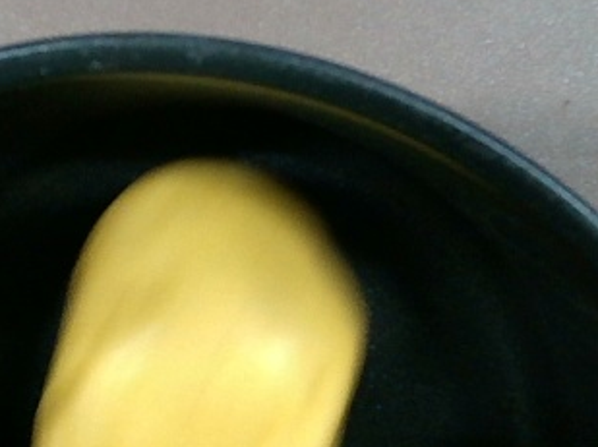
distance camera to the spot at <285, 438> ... 12 cm
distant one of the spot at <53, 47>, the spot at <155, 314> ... the spot at <155, 314>
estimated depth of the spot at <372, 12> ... 18 cm
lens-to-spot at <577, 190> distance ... 18 cm
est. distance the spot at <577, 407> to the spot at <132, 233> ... 10 cm
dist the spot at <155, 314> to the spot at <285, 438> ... 3 cm
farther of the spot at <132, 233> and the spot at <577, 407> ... the spot at <577, 407>
